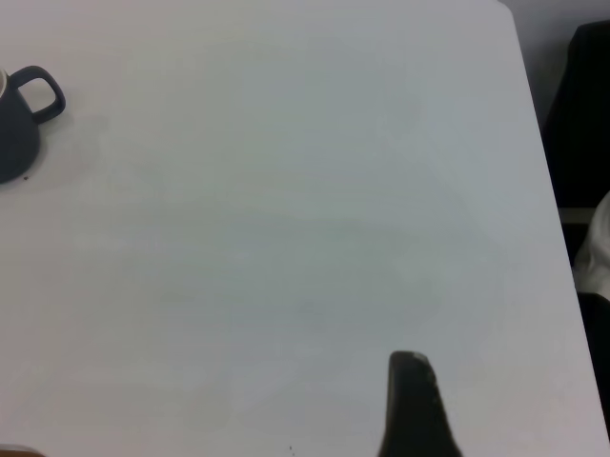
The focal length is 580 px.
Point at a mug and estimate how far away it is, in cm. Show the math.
Pixel: (20, 135)
Edge pixels: (32, 66), (32, 162)
Apparent size = 162 - 66 = 96 px
Real size ~ 8.7 cm
Depth = focal length * real size / apparent size = 580 * 8.7 / 96 = 52.6 cm
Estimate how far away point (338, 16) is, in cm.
68.6
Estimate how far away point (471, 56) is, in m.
0.663
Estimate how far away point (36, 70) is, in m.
0.535
